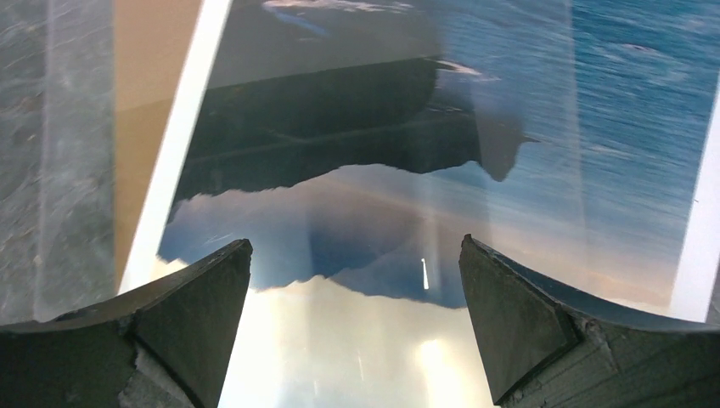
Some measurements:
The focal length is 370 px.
<question>In the actual world, pixel (158, 42) is how far from pixel (125, 203)? Roughly is fine.</question>
<answer>10 cm</answer>
<question>In the actual world, pixel (534, 325) is how far from pixel (379, 321)? Roughly is fine.</question>
<answer>11 cm</answer>
<question>In the actual world, pixel (58, 104) is how far from pixel (465, 87)? Roughly is fine.</question>
<answer>24 cm</answer>
<question>does pixel (158, 42) sit further than 11 cm away from the lens
(yes/no)</question>
<answer>Yes</answer>
